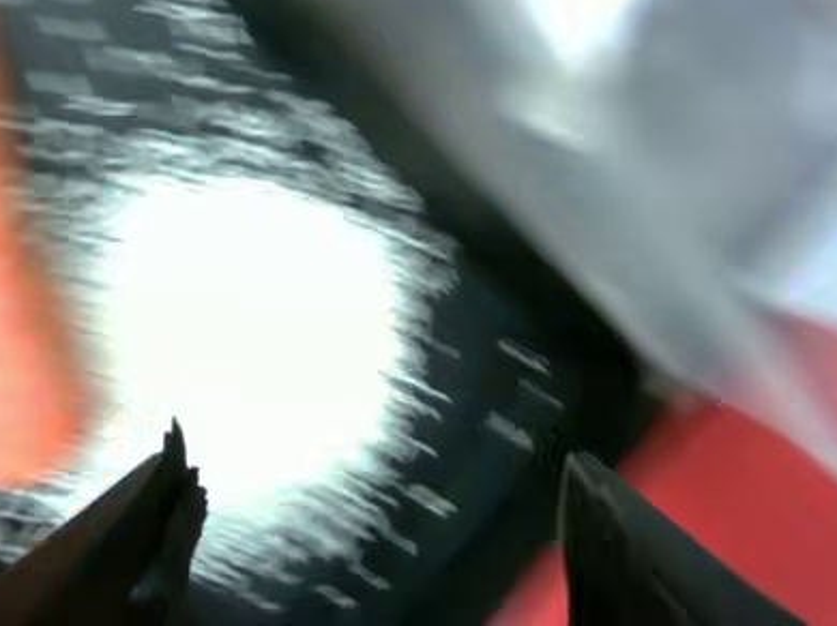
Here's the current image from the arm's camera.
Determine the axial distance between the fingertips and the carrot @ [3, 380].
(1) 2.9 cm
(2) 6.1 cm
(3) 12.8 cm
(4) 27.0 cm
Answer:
(2)
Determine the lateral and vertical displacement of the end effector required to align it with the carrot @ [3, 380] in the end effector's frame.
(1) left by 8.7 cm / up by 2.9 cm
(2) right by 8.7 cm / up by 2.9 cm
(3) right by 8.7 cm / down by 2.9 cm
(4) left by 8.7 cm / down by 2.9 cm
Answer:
(4)
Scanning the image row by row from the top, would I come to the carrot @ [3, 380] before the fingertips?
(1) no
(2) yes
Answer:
(2)
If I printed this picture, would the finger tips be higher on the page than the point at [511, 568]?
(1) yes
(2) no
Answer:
(1)
